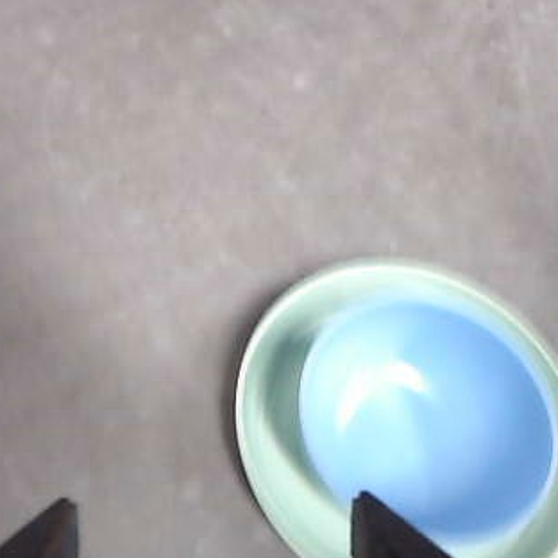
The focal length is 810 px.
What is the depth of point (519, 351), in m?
0.439
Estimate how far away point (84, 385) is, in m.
0.450
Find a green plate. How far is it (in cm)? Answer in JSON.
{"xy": [308, 519], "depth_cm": 43.1}
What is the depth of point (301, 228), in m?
0.522
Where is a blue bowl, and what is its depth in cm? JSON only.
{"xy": [424, 414], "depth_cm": 47.0}
